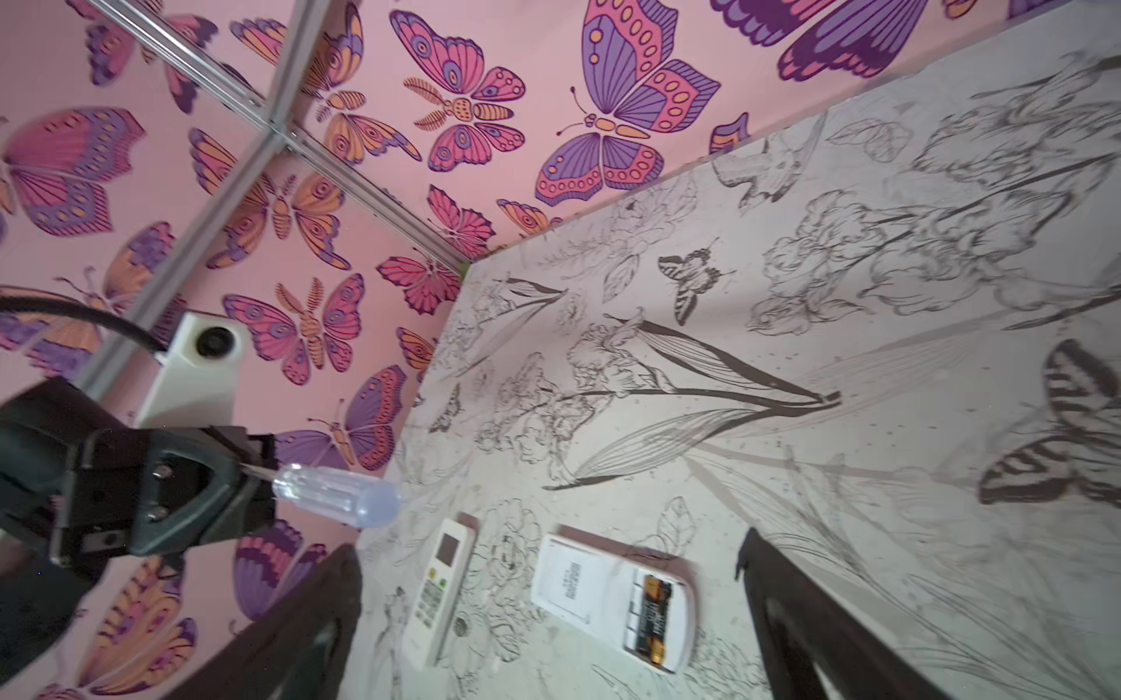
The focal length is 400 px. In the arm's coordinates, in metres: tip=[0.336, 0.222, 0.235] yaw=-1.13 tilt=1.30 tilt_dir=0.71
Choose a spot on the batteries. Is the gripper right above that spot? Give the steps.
Batteries: at (648, 615)
Going straight down, the gripper lands at: (829, 648)
Gap right in the picture: about -0.101 m
Gap up in the picture: about 0.023 m
Picture right, in the arm's axes = (cos(yaw), sin(yaw)) = (cos(-1.13), sin(-1.13)) = (0.427, -0.904)
Picture up, in the arm's axes = (-sin(yaw), cos(yaw)) = (0.904, 0.427)
Move = gap right * picture right + gap up * picture up = -0.101 * (0.427, -0.904) + 0.023 * (0.904, 0.427) = (-0.022, 0.101) m
Goal = tip + move = (0.336, 0.222) + (-0.022, 0.101) = (0.314, 0.323) m
Length of the move = sqrt((-0.022)^2 + 0.101^2) = 0.103 m
Lined up (within 0.02 m)? 0.103 >= 0.02, so no
